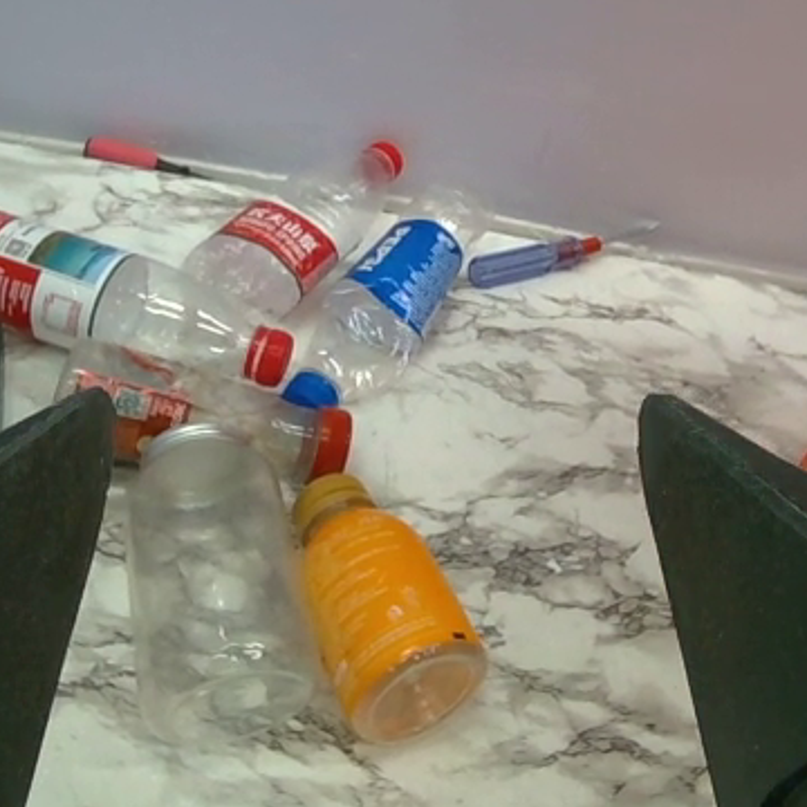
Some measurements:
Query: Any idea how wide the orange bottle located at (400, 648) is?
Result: 6.0 cm
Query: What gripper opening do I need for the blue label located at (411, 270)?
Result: 5.6 cm
